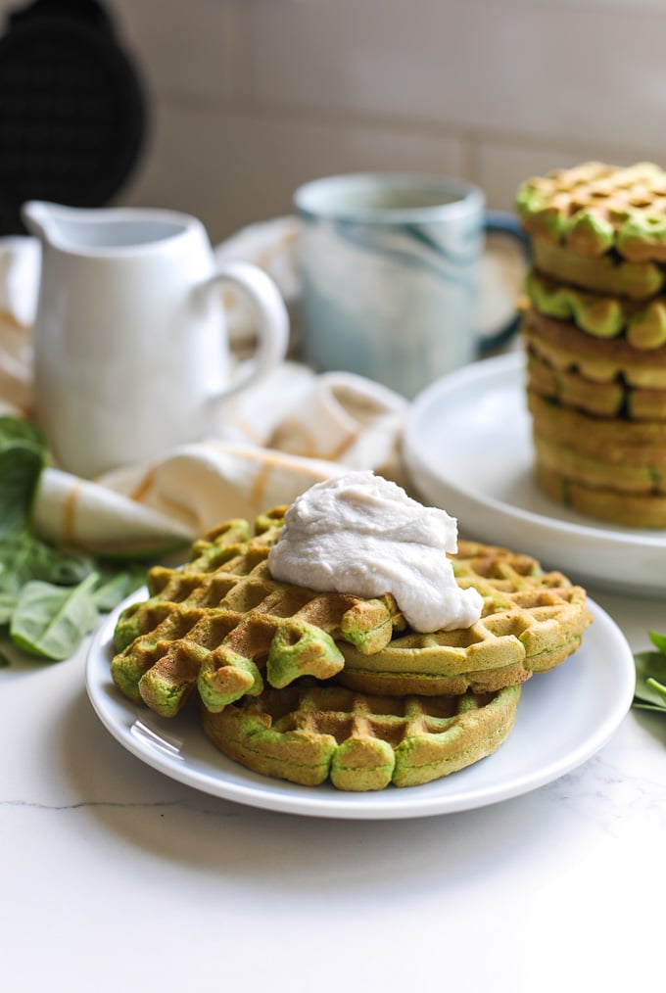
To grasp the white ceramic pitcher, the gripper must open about 11 centimeters.
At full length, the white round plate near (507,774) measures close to 16 centimeters.
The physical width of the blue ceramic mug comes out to 11 centimeters.
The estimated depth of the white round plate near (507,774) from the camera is 60 centimeters.
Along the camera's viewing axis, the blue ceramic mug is 88 centimeters out.
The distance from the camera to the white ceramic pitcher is 79 centimeters.
